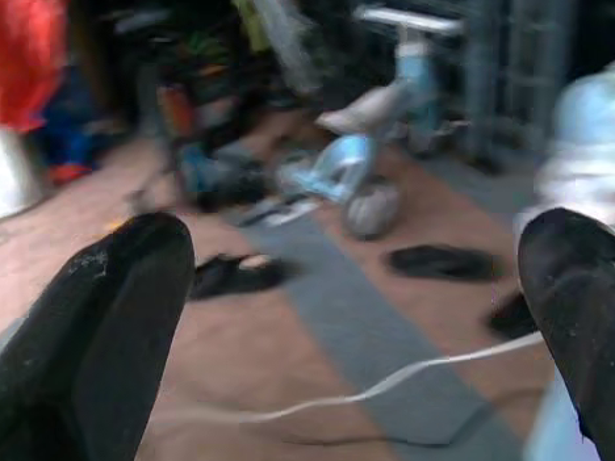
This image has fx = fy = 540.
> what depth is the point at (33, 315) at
~0.068 meters
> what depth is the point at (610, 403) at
~0.073 meters
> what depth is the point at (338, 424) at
~0.951 meters
